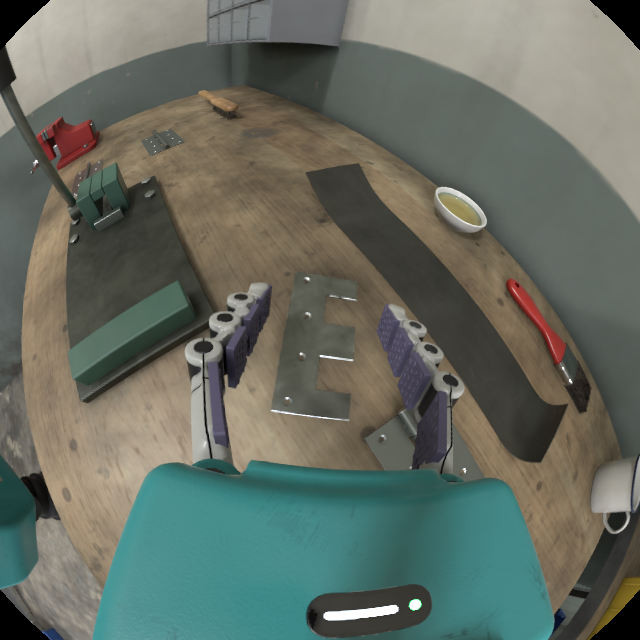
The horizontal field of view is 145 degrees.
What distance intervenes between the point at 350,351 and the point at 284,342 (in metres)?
0.053

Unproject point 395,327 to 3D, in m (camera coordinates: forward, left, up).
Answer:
(0.142, -0.044, -0.004)

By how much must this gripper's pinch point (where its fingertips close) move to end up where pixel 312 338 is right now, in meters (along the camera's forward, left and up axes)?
(0.051, 0.010, -0.015)

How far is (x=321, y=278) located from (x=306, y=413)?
119 mm

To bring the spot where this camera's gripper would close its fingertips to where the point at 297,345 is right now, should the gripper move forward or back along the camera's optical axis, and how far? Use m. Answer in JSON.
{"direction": "forward", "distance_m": 0.047}

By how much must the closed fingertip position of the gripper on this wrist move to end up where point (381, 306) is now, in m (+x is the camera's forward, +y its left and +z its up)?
(0.076, -0.052, 0.013)

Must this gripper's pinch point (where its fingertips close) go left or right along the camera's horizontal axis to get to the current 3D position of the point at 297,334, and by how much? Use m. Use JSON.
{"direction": "left", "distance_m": 0.022}

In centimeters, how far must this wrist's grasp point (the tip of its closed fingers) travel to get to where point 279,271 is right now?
10.0

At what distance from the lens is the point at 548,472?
16.2 centimetres

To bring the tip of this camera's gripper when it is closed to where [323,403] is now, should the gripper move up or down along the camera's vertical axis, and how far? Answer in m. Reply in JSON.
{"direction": "down", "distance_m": 0.061}

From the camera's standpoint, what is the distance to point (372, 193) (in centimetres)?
29.7

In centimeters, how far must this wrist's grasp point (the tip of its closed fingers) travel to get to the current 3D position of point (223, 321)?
6.4

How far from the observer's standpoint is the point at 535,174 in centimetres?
20.8

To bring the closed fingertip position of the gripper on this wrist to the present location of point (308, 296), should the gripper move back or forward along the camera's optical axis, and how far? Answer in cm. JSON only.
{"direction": "forward", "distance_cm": 6.8}

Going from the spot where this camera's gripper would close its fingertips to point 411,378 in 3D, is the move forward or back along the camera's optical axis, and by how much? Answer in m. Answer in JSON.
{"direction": "back", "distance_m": 0.042}

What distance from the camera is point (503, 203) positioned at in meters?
0.276

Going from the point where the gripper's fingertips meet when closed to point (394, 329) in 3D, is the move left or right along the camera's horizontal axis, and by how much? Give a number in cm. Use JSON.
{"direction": "right", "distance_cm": 3.9}

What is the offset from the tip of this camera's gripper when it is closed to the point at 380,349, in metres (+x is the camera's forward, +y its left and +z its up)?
(0.057, -0.047, -0.024)

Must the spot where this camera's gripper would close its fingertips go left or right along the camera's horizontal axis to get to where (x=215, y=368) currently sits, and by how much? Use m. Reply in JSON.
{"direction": "left", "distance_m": 0.040}
